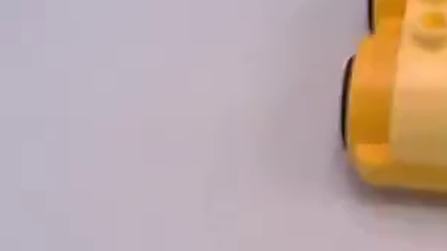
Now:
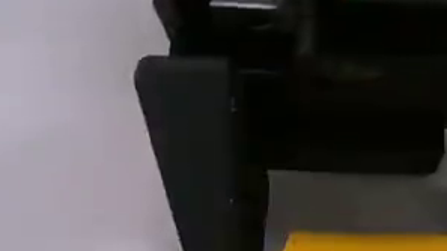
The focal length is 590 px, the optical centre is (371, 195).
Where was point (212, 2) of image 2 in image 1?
out of view
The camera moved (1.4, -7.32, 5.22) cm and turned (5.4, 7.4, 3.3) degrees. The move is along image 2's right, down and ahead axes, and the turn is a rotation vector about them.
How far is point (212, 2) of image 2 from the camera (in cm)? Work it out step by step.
Same point in image 1: out of view, so can't triangulate
Depth by eye ≈ 12.4 cm
